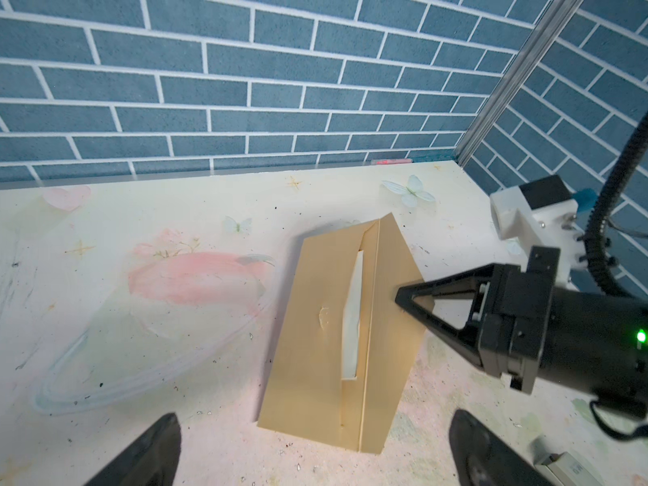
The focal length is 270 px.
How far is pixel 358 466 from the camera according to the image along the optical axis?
0.27 meters

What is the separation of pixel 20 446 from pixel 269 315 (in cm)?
24.3

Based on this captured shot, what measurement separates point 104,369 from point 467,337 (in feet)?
1.10

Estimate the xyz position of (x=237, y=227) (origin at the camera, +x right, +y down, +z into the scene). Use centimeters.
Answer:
(-13.5, -2.0, 41.6)

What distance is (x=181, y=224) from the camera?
393 millimetres

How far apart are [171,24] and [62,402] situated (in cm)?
41.0

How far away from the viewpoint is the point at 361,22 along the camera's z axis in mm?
442

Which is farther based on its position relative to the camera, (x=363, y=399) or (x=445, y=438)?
(x=445, y=438)

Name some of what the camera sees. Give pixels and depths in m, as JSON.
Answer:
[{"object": "tan letter", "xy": [354, 311], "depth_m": 0.283}, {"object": "long mustard-yellow paper envelope", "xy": [313, 336], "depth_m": 0.281}, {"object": "pale floral worktop", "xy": [103, 336], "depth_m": 0.277}]

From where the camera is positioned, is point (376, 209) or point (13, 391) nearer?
point (13, 391)

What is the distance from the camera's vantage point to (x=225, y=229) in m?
0.41

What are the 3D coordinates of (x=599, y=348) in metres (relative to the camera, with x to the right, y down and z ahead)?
(0.146, 0.052, 0.147)

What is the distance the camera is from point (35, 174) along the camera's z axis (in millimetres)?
394

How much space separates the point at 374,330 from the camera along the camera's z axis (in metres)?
0.25

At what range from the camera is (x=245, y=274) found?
37.0 cm

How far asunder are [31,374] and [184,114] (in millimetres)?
359

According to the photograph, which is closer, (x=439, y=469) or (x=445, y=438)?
(x=439, y=469)

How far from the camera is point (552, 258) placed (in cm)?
15.9
